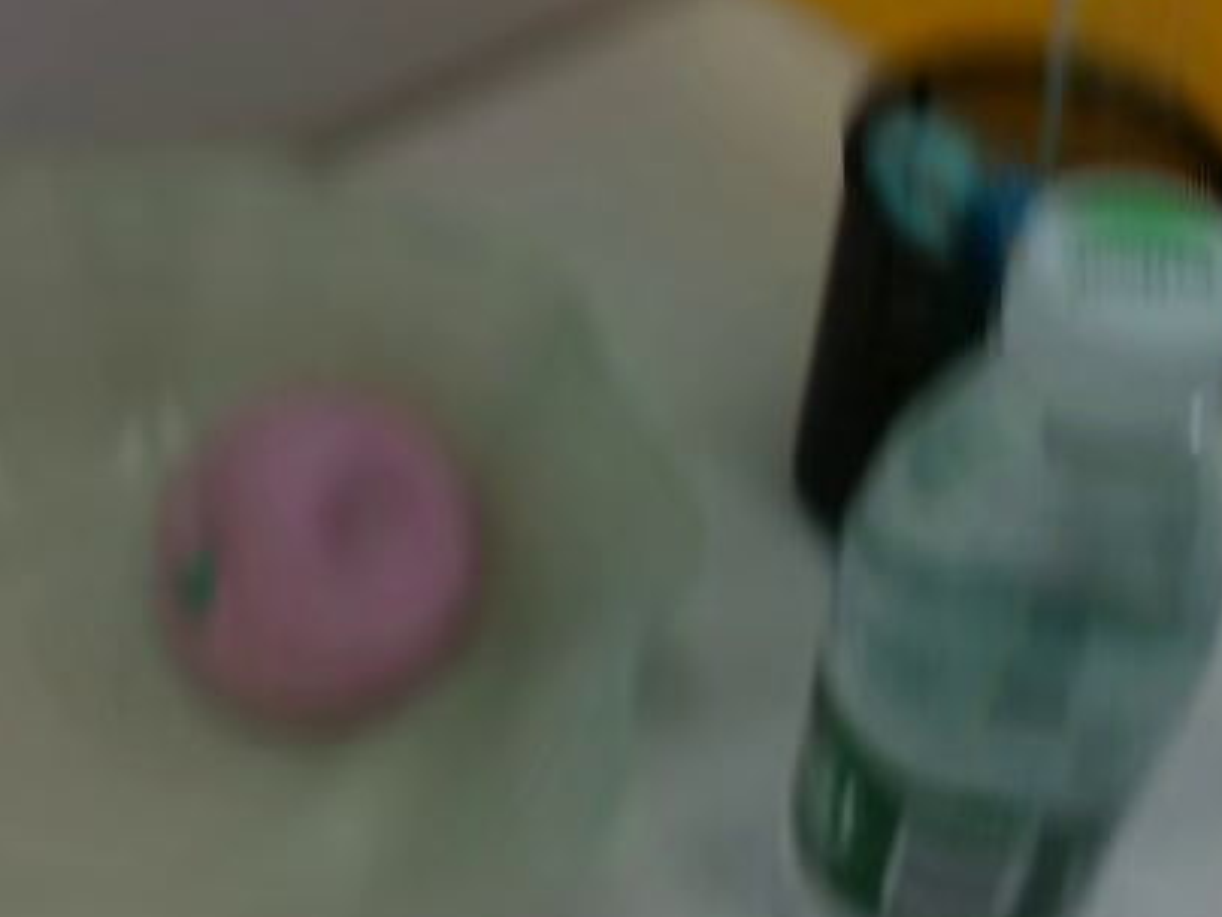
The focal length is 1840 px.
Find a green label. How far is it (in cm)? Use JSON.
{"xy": [951, 870], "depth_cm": 30.4}
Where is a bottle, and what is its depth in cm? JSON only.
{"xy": [1032, 537], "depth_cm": 25.0}
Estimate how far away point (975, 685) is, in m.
0.275
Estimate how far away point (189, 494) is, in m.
0.366
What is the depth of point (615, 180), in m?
0.506
